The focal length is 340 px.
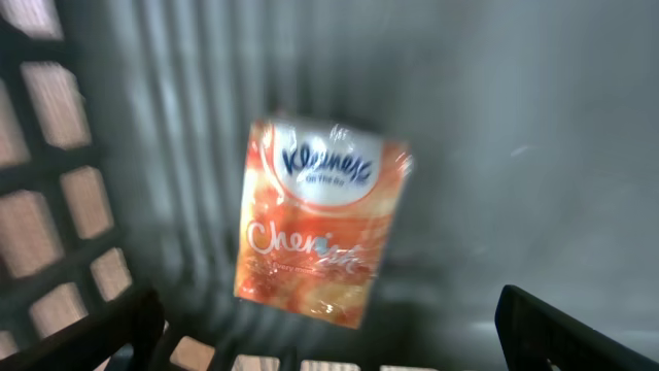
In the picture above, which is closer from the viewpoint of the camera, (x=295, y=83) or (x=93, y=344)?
(x=93, y=344)

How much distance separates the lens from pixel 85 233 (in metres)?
0.121

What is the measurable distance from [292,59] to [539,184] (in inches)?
4.20

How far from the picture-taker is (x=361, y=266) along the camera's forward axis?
0.402 ft

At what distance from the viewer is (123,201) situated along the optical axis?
0.447 ft

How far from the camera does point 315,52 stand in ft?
0.397

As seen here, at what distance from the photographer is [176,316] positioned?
0.511ft

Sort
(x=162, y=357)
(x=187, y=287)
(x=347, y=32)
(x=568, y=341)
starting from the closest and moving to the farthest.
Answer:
1. (x=568, y=341)
2. (x=347, y=32)
3. (x=162, y=357)
4. (x=187, y=287)

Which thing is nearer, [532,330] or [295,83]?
[532,330]

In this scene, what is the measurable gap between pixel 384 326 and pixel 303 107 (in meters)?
0.108

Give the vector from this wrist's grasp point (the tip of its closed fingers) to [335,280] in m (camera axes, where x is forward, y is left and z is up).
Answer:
(0.030, -0.003, -0.002)

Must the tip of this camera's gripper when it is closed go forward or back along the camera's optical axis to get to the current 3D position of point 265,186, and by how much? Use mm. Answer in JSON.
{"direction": "forward", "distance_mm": 21}

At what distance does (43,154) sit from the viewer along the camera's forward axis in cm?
10.5

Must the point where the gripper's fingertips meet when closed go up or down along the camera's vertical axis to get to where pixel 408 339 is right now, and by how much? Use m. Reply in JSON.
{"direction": "down", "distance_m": 0.039}

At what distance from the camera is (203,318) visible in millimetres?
160

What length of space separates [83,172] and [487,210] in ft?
0.508

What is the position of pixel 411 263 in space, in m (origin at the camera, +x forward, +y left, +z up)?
(0.149, -0.036, -0.034)

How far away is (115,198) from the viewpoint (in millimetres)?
133

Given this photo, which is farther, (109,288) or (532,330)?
(109,288)

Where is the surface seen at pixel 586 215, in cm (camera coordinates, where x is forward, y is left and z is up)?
(13.3, -10.3, -1.2)

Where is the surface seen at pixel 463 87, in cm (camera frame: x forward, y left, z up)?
(12.1, -4.8, 3.6)

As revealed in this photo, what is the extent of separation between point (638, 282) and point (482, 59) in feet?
0.390

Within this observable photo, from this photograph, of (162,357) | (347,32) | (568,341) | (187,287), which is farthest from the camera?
(187,287)

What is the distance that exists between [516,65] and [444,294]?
0.100 meters

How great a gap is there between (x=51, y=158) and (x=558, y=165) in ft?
0.588

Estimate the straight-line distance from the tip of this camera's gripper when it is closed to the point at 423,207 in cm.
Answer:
6.4

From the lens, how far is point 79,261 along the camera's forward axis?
119 millimetres
